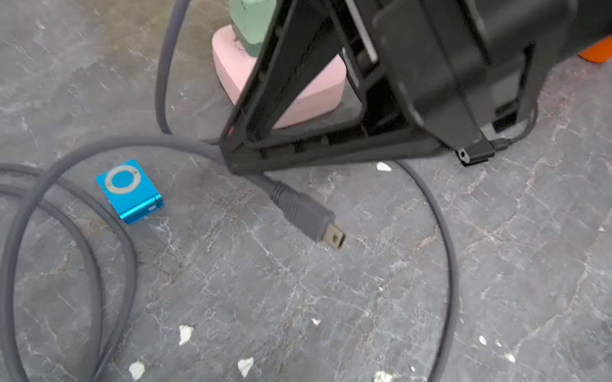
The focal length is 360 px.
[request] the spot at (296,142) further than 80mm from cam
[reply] yes
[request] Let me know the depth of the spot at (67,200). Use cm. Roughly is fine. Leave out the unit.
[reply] 26
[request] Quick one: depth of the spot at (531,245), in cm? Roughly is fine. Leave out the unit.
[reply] 27
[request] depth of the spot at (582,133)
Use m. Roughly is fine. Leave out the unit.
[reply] 0.35
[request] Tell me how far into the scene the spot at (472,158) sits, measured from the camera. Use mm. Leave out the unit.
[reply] 307
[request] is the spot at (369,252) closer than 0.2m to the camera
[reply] no
